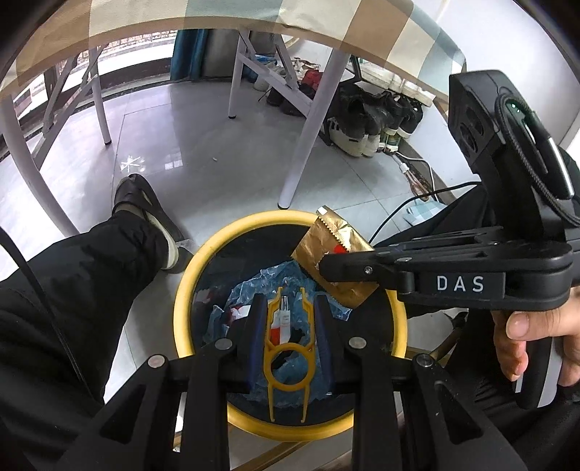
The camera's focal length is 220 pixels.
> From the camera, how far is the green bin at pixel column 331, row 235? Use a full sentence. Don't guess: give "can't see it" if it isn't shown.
can't see it
> Where in the image can you see the open bin? Don't guess: give "can't see it" if it isn't shown.
column 181, row 300
